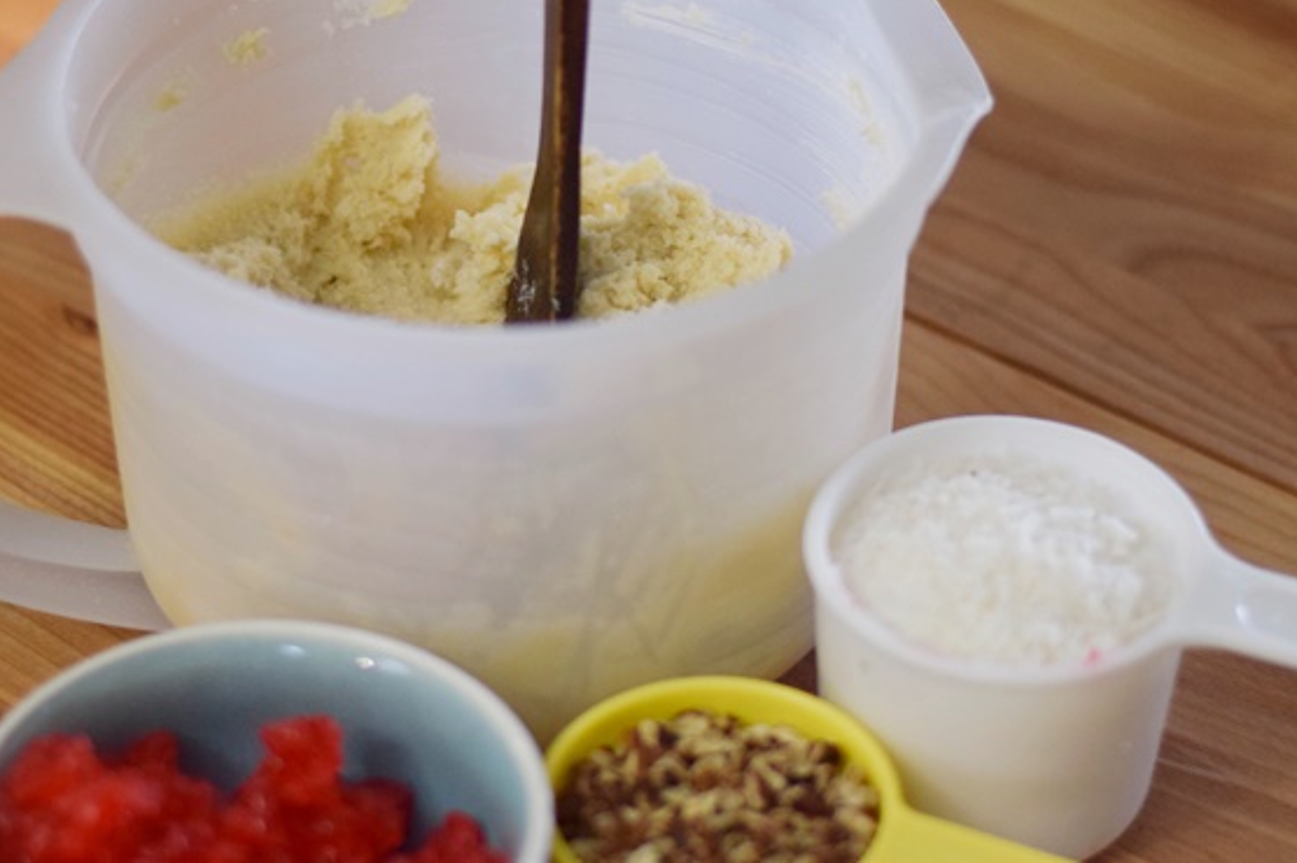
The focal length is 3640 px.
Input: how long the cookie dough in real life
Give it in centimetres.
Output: 14.4 centimetres
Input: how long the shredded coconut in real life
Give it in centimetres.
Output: 6.4 centimetres
